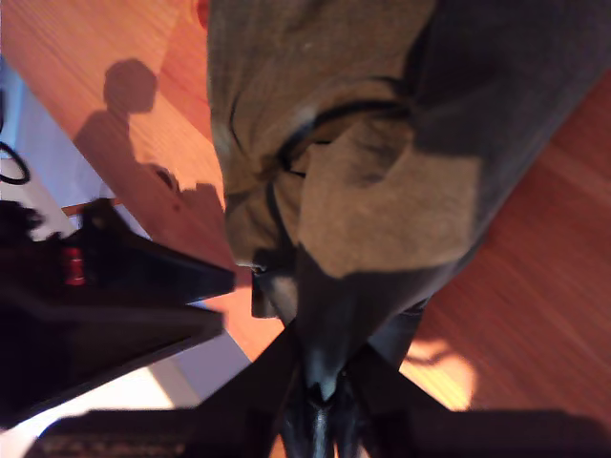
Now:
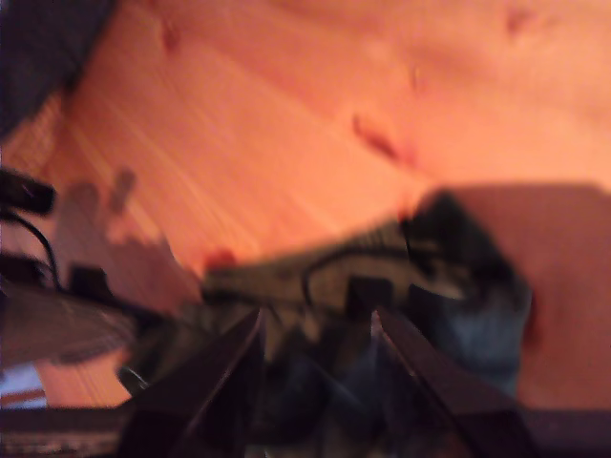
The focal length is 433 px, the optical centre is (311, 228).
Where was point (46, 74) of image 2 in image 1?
out of view
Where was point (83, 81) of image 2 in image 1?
out of view
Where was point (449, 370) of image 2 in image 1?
on the gripper
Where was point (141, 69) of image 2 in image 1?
out of view
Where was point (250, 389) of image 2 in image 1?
on the gripper
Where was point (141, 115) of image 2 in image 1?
out of view
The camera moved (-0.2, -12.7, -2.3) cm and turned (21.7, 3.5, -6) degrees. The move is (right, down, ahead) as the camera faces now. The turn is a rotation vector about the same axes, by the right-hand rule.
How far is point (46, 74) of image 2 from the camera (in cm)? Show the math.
Match in image 1: out of view, so can't triangulate
Depth by eye ≈ 45.7 cm
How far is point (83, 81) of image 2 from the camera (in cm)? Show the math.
Match in image 1: out of view, so can't triangulate
Depth by eye ≈ 47.0 cm
